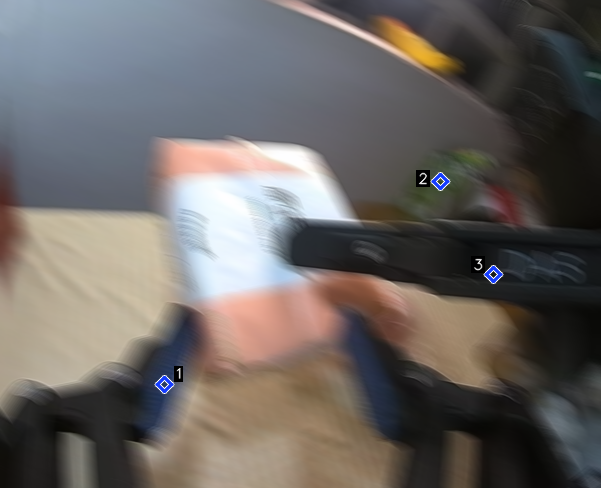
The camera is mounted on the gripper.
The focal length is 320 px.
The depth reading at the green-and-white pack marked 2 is 89.2 cm.
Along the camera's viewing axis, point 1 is 7.2 cm out.
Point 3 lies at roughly 7.7 cm from the camera.
